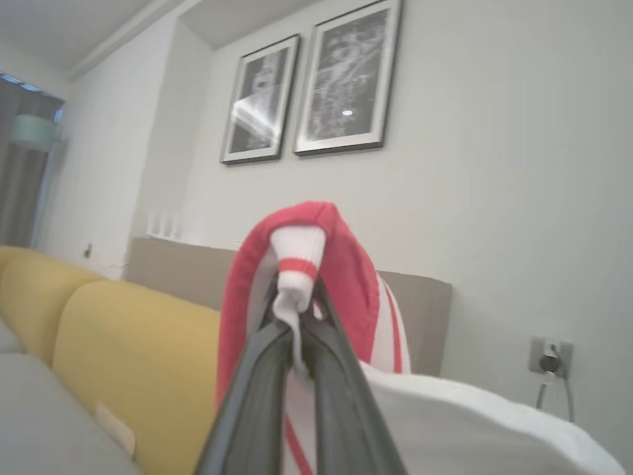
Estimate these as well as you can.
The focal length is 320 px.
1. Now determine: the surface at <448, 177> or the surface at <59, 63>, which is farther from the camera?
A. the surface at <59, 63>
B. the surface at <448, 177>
A
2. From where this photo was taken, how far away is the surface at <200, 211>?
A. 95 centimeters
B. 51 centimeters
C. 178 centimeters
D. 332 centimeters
C
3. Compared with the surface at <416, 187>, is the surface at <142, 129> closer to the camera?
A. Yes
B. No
B
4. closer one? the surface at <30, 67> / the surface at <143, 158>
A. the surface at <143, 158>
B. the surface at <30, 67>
A
